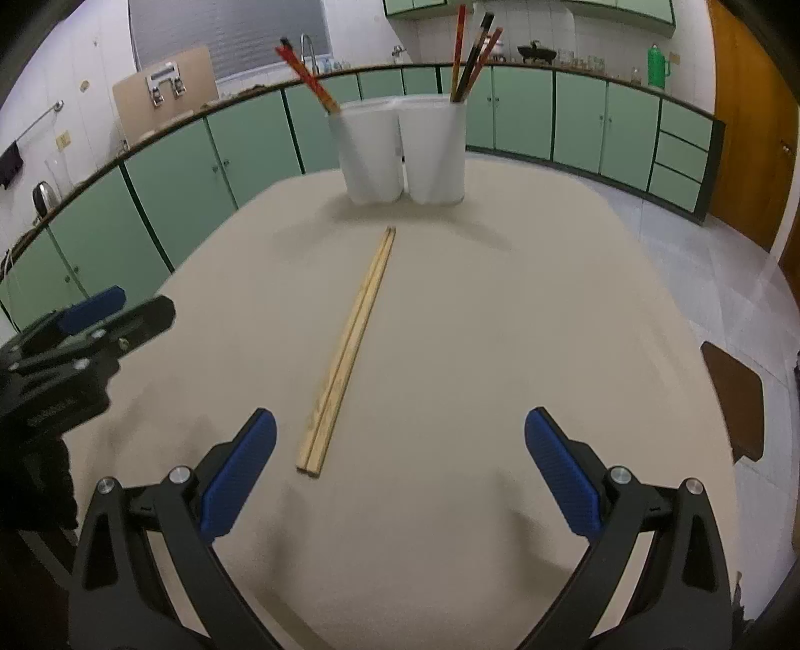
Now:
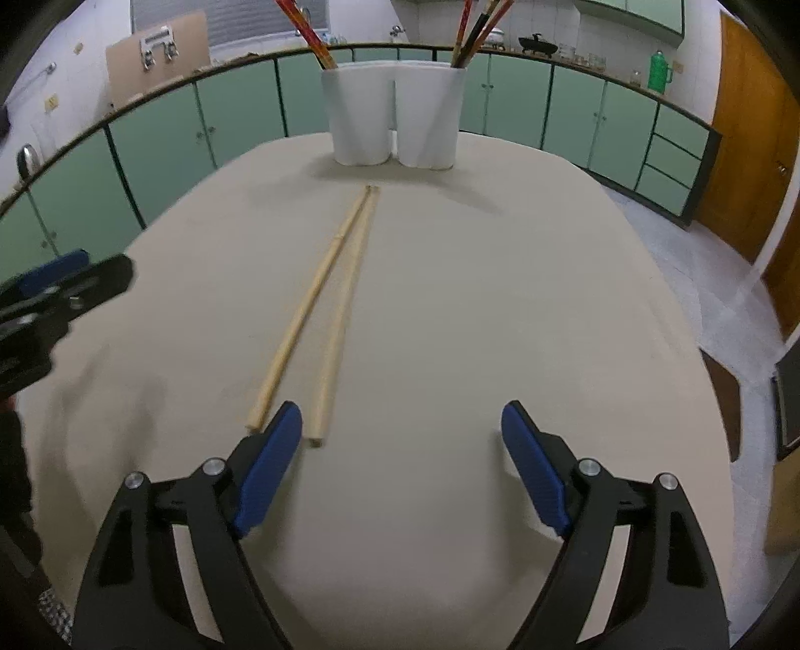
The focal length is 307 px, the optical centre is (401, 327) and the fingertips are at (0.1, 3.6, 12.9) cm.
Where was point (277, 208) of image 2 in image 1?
[299, 255]
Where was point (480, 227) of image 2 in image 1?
[492, 266]
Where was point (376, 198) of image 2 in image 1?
[392, 240]
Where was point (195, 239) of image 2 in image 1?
[224, 287]
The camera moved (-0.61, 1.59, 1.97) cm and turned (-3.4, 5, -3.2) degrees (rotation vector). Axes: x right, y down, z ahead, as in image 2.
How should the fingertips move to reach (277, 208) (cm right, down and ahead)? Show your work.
In image 1: (299, 255)
Lens distortion: too large to triangulate
Estimated depth ≈ 26.0 cm
Right of the camera ≈ -11.8 cm
Down from the camera ≈ -11.3 cm
From the fingertips = (right, down, depth) − fingertips = (-11.8, -11.3, 26.0) − (0.1, 3.6, 12.9) = (-11.9, -14.9, 13.1) cm
Between the fingers? no
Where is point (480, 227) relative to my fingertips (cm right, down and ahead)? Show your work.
In image 1: (492, 266)
Lens distortion: too large to triangulate
Estimated depth ≈ 22.8 cm
Right of the camera ≈ 6.2 cm
Down from the camera ≈ -7.9 cm
From the fingertips = (right, down, depth) − fingertips = (6.2, -7.9, 22.8) − (0.1, 3.6, 12.9) = (6.1, -11.5, 9.9) cm
Between the fingers? no
